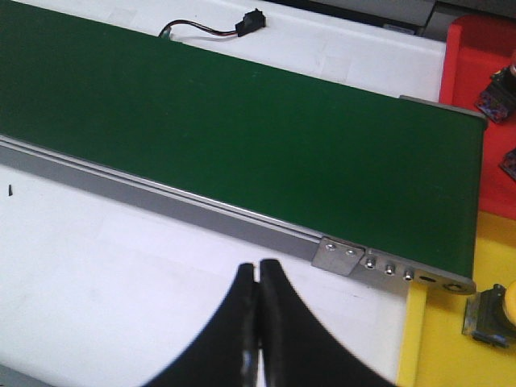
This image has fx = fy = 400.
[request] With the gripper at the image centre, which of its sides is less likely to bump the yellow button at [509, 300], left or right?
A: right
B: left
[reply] B: left
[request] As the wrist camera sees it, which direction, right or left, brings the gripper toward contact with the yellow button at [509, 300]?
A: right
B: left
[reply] A: right
